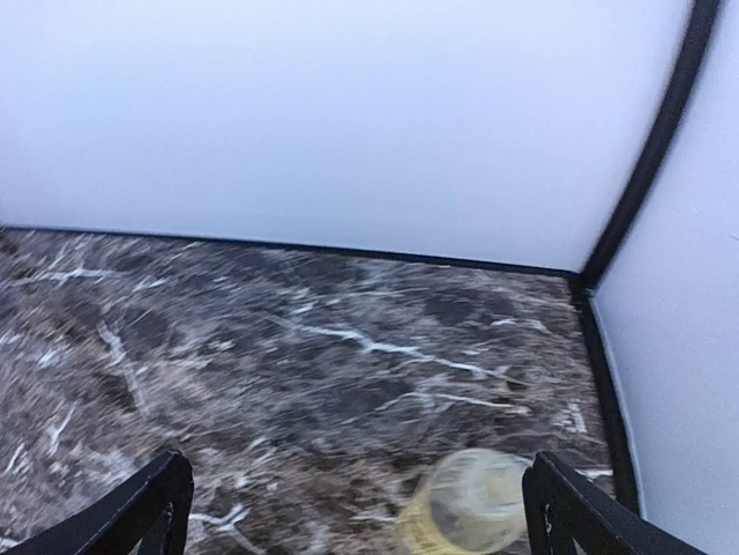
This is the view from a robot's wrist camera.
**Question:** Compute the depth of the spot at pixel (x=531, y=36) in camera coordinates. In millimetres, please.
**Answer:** 347 mm.

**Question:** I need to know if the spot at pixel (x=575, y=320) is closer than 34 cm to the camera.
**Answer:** No.

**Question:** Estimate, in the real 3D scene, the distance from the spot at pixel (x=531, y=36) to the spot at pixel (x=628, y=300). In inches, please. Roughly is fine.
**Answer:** 15 in.

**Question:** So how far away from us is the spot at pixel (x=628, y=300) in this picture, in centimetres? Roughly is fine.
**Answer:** 48 cm.

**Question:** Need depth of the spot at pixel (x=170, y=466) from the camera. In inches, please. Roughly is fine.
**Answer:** 3 in.

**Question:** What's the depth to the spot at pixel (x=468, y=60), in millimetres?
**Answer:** 380 mm.

